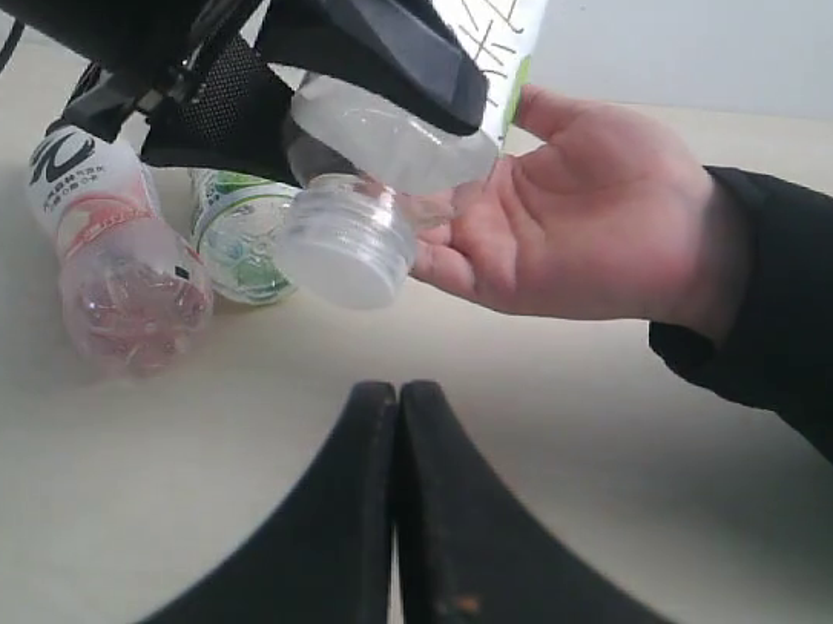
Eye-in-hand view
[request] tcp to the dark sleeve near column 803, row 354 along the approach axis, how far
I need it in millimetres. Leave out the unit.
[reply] 117
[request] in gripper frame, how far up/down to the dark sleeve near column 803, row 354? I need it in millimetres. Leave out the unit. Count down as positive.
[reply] 53
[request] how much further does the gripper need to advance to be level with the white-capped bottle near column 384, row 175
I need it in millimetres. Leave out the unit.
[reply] 100
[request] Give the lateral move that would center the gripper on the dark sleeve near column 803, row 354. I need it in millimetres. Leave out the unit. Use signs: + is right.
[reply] 134
